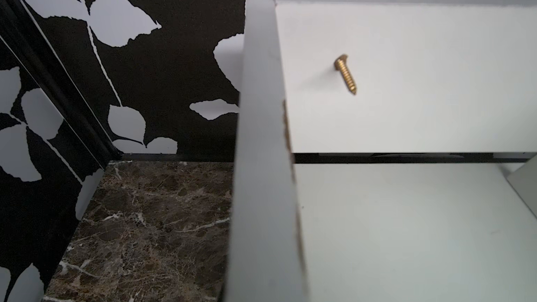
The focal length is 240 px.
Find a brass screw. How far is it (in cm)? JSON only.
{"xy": [346, 74], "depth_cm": 10.6}
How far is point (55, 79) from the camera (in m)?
0.368
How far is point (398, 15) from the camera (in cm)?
9.6
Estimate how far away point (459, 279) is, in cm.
12.9
